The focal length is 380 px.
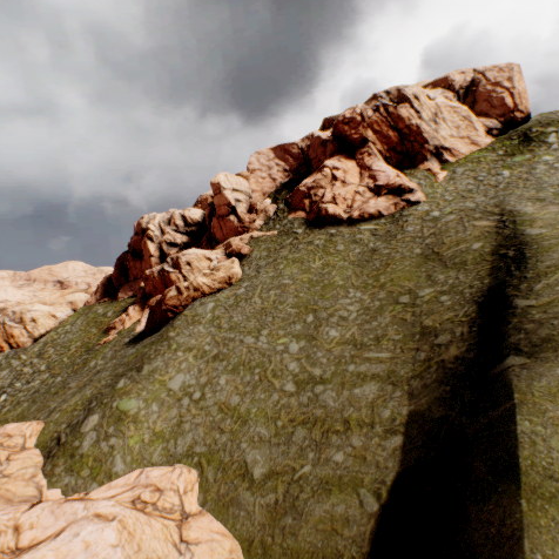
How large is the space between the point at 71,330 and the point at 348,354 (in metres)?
44.5

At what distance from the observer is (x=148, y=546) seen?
14.1 meters

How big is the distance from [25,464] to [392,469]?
2247 cm

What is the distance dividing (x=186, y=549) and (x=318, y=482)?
245 inches

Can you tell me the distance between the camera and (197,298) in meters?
36.4

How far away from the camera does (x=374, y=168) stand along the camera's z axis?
44852mm

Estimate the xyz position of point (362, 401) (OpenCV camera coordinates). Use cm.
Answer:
(444, 659, 2044)

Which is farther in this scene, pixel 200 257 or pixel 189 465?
pixel 200 257

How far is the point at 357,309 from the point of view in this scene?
28.7 m

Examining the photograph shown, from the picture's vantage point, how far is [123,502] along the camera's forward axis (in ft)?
56.1

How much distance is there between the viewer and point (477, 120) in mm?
48951

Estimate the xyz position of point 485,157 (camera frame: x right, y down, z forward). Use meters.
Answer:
(23.41, -13.82, 44.38)

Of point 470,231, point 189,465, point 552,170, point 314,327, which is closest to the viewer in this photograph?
point 189,465

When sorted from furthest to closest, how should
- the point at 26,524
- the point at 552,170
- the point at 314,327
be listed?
the point at 552,170 → the point at 314,327 → the point at 26,524

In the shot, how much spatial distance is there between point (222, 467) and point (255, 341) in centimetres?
1040

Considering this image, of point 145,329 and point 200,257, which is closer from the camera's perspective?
point 145,329

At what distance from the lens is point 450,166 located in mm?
45616

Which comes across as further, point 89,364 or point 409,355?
point 89,364

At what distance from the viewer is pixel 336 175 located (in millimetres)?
45889

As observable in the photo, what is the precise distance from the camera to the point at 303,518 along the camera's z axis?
15.7 meters

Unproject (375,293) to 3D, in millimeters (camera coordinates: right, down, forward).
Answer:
(7362, 1079, 29551)

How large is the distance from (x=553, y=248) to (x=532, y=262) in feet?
4.77

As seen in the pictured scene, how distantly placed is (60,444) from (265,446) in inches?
580
